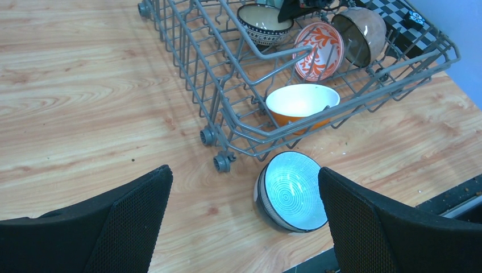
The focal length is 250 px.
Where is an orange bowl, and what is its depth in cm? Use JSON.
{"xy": [296, 100], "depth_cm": 43.3}
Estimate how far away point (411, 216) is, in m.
0.07
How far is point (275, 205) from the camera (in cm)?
33.4
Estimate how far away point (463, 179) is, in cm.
51.3
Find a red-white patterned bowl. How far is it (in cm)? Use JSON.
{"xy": [320, 36], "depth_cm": 50.1}
